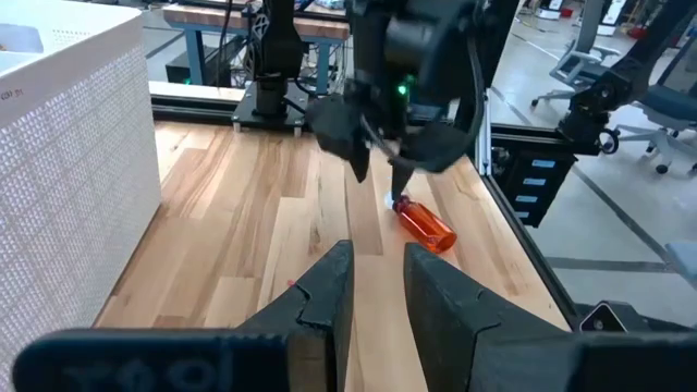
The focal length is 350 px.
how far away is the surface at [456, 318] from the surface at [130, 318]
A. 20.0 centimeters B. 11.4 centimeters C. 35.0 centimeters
C. 35.0 centimeters
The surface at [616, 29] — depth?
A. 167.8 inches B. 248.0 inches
A. 167.8 inches
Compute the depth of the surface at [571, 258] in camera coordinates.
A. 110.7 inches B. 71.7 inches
B. 71.7 inches
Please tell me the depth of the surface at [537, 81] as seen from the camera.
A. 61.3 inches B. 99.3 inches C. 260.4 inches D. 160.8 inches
D. 160.8 inches
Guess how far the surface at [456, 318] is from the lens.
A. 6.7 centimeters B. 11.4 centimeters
A. 6.7 centimeters
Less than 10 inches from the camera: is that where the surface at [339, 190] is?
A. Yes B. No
B. No
